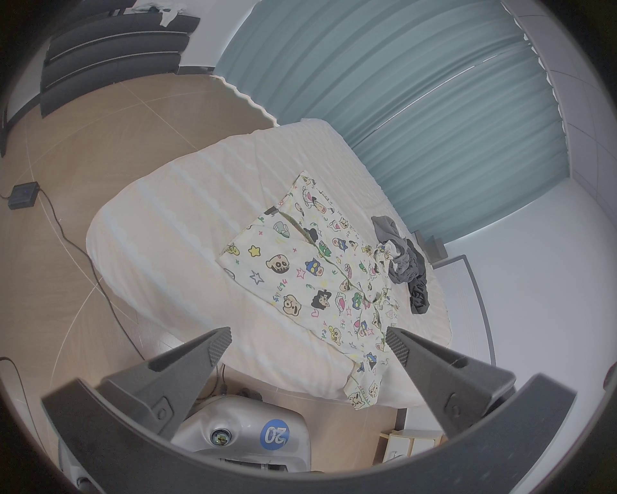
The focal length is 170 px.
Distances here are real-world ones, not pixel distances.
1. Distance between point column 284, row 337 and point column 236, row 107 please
1770 millimetres.
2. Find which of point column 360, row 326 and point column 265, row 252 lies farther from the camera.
Point column 360, row 326.
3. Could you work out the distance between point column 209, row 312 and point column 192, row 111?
1366 millimetres.
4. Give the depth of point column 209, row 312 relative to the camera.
210 millimetres.
